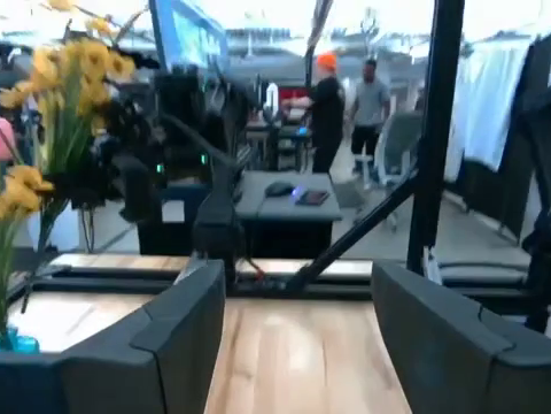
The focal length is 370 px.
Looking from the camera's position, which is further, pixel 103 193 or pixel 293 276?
pixel 293 276

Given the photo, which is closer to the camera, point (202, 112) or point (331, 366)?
point (202, 112)

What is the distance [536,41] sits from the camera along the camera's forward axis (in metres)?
3.044

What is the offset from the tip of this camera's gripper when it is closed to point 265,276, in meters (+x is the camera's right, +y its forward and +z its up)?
(-0.027, 0.615, -0.115)

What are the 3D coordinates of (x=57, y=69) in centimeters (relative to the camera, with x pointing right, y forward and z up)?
(-21.0, 35.1, 13.2)

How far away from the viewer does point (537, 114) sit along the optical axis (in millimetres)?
655

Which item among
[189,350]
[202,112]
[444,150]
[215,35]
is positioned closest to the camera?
[189,350]

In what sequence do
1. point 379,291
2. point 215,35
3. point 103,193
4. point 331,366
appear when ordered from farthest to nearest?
1. point 215,35
2. point 331,366
3. point 103,193
4. point 379,291

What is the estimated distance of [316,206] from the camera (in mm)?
1096

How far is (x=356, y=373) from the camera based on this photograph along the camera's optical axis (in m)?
0.494

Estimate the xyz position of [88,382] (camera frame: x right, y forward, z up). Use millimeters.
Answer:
(-21, 40, -19)

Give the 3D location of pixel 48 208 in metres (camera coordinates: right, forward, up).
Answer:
(-0.237, 0.379, -0.002)

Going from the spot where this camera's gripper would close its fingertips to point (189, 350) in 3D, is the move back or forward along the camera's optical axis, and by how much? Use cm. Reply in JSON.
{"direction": "back", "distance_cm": 3.7}

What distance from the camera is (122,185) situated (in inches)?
13.54

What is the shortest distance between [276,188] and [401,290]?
1.123 m

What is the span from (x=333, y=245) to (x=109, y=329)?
61.4 cm

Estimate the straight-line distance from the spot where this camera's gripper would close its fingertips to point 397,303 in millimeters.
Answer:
30

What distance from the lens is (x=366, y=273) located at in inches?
30.13

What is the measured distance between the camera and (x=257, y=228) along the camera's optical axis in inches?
39.72

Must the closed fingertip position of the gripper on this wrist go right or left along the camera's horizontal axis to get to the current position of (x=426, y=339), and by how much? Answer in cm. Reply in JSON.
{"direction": "right", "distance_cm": 2.4}

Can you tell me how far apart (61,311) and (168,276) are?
0.193 m

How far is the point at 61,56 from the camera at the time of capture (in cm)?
34.9

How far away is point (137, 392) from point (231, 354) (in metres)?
0.512

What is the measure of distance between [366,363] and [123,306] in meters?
0.416

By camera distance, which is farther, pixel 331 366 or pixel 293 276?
pixel 293 276

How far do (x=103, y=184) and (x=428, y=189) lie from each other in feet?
1.610

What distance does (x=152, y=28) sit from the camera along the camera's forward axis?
0.885 meters
